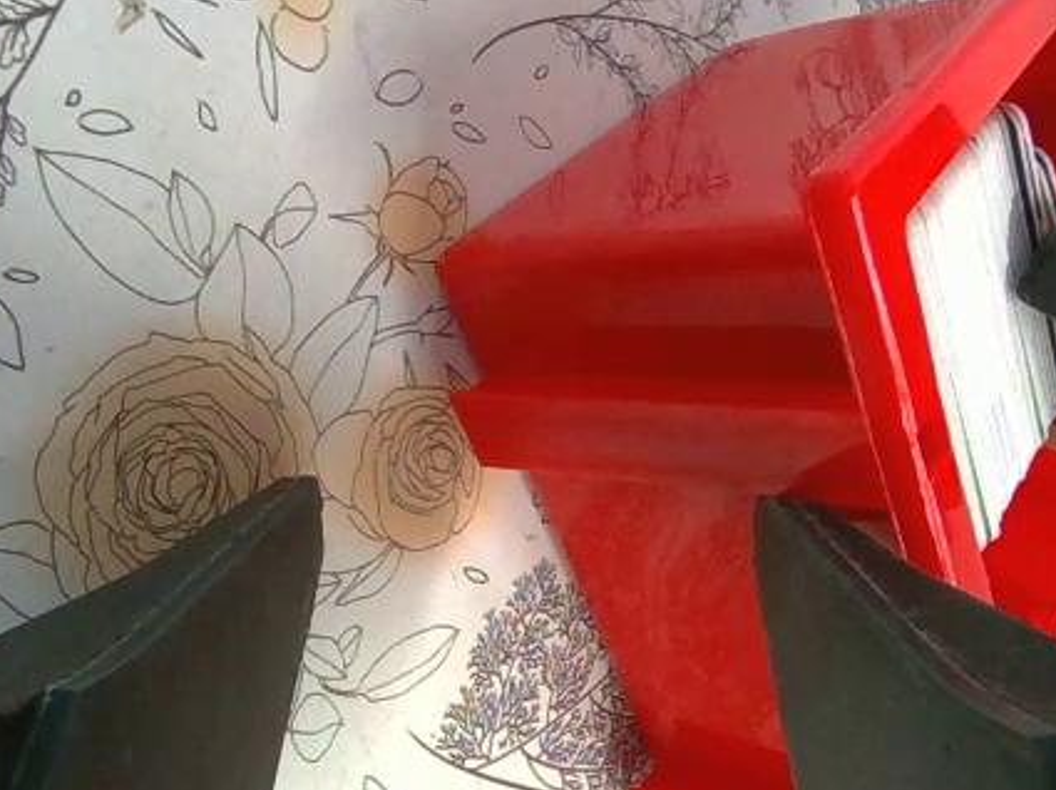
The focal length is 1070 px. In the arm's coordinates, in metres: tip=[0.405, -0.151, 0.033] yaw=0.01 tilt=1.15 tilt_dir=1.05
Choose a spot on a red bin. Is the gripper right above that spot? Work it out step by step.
Red bin: pixel (684, 289)
Going straight down, the gripper lands at: (411, 486)
Offset right in the image ≈ 0.001 m
Offset up in the image ≈ 0.028 m
Image right, in the arm's axes = (cos(yaw), sin(yaw)) = (cos(0.01), sin(0.01)) = (1.000, 0.010)
Image up, in the arm's axes = (-sin(yaw), cos(yaw)) = (-0.010, 1.000)
Move = offset right × image right + offset up × image up = 0.001 × (1.000, 0.010) + 0.028 × (-0.010, 1.000) = (0.001, 0.028) m
Goal = tip + move = (0.405, -0.151) + (0.001, 0.028) = (0.406, -0.123) m
Length of the move = √(0.001² + 0.028²) = 0.028 m
Lined up (within 0.02 m)? 0.028 ≥ 0.02, so no
